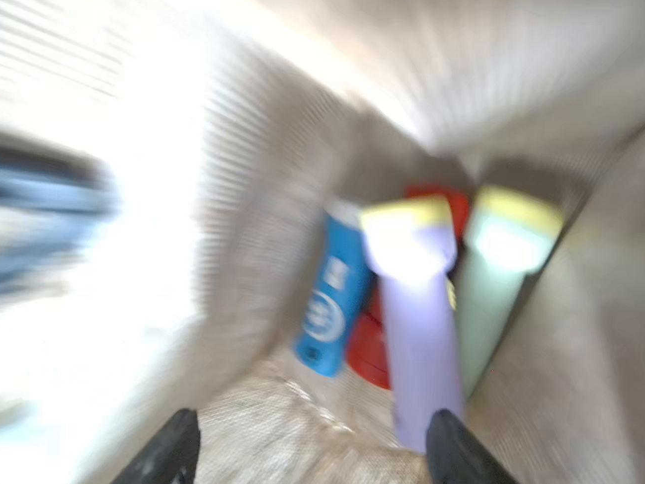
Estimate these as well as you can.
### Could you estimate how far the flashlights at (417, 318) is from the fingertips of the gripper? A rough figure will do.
My estimate: 3 inches.

